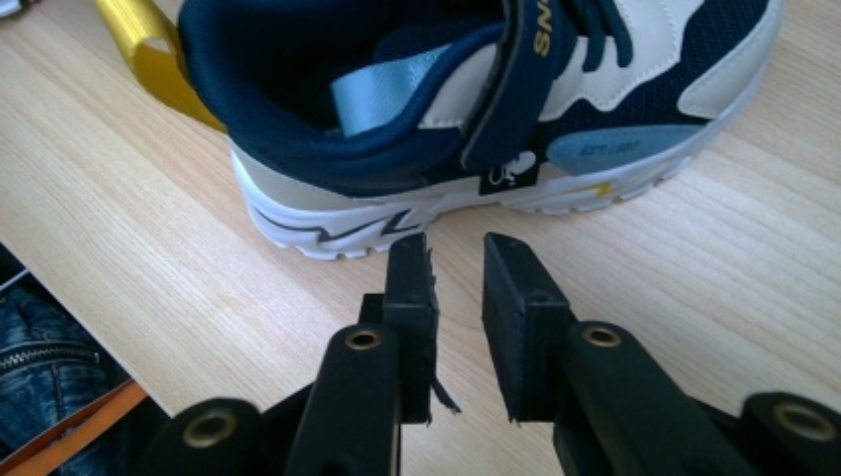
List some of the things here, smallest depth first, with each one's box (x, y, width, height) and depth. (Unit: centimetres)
- yellow plastic object: [97, 0, 129, 133]; 10.0 cm
- navy and white sneaker: [179, 0, 602, 260]; 14.3 cm
- blue denim jeans: [0, 284, 125, 192]; 20.7 cm

